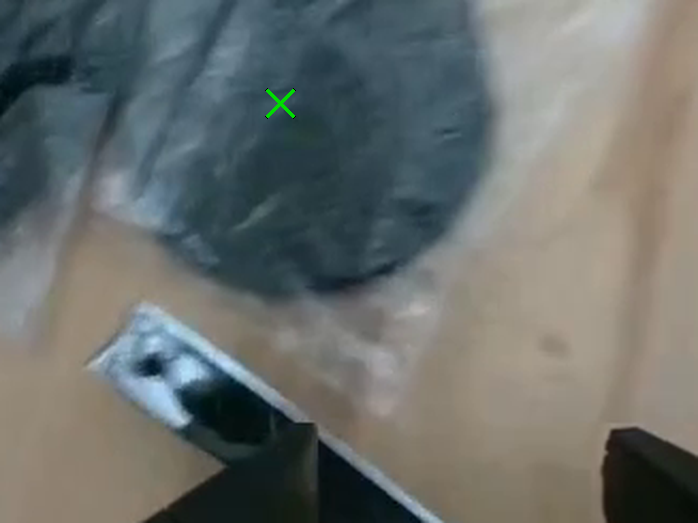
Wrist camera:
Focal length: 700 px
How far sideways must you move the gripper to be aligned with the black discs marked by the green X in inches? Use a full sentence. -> Seen from the wrist camera, the black discs marked by the green X is offset from the fingertips by 1.3 inches left.
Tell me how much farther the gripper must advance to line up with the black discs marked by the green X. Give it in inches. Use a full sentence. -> Counting only the direction the gripper points, the black discs marked by the green X is ahead of the jaw tips by 1.9 inches.
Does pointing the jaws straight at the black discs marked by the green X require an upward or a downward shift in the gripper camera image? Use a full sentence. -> In the camera picture, the vertical way to aim at the black discs marked by the green X is up.
